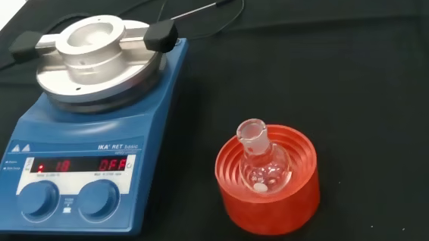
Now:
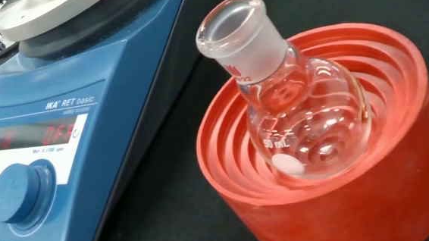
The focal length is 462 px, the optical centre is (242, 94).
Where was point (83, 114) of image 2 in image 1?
[132, 154]
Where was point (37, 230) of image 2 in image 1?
[108, 218]
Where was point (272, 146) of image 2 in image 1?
[256, 179]
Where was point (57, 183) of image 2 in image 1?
[120, 193]
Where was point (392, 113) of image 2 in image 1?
[301, 169]
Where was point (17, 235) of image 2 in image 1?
[92, 222]
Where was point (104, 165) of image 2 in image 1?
[145, 184]
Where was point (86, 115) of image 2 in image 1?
[134, 155]
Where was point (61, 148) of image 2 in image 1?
[119, 173]
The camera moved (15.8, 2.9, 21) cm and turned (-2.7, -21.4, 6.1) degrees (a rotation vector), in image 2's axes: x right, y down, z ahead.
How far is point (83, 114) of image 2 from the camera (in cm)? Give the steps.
Match in image 1: (132, 154)
Lens distortion: small
Without the rotation = (132, 154) rotated by (2.7, 21.4, -6.1) degrees = (313, 133)
Disparity in x = 313 − 83 = 230 px
Pixels from centre = 313 − 242 = 71 px
Depth = (focal length × move right − pixels from centre × move ahead) / disparity = (462 × 15.8 − 71 × 21) / 230 = (7299.6 − 1491) / 230 = 5808.6 / 230 = 25.3 cm
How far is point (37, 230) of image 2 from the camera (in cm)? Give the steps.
Match in image 1: (108, 218)
Lens distortion: small
Without the rotation = (108, 218) rotated by (2.7, 21.4, -6.1) degrees = (297, 195)
Disparity in x = 297 − 37 = 260 px
Pixels from centre = 297 − 242 = 55 px
Depth = (focal length × move right − pixels from centre × move ahead) / disparity = (462 × 15.8 − 55 × 21) / 260 = (7299.6 − 1155) / 260 = 6144.6 / 260 = 23.6 cm
